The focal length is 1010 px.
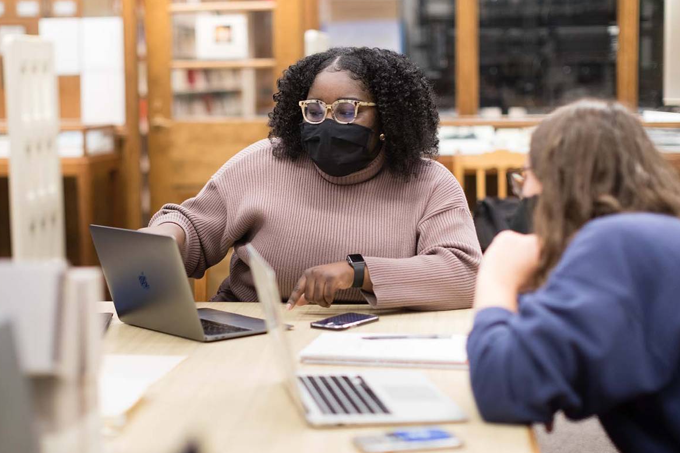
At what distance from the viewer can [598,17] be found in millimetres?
6172

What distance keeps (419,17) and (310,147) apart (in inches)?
170

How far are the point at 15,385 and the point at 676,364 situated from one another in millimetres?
924

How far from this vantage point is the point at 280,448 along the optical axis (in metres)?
1.27

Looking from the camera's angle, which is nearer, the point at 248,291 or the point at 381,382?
the point at 381,382

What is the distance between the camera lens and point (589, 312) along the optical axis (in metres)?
1.27

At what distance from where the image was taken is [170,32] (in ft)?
20.2

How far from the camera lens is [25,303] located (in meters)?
0.86

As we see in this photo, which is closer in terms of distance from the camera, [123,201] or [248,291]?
[248,291]

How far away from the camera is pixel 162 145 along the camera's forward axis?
6.20 m

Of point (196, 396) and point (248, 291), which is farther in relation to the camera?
point (248, 291)

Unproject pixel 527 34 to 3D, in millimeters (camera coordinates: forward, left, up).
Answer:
(6315, -1158, 1188)

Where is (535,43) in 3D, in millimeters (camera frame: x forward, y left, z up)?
(6373, -1219, 1140)

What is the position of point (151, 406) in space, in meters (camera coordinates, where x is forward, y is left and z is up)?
(1.47, 0.28, -0.26)

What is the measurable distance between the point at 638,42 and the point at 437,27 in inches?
47.0

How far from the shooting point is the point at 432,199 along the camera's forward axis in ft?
7.80

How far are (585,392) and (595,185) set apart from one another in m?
0.31

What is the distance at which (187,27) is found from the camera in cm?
612

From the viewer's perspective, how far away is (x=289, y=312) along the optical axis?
7.16 ft

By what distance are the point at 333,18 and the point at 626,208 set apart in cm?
544

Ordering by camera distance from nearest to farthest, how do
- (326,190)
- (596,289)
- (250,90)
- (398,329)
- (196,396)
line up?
1. (596,289)
2. (196,396)
3. (398,329)
4. (326,190)
5. (250,90)

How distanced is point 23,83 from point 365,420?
2.74 feet

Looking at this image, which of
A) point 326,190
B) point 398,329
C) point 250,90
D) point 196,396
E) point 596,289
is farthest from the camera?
point 250,90
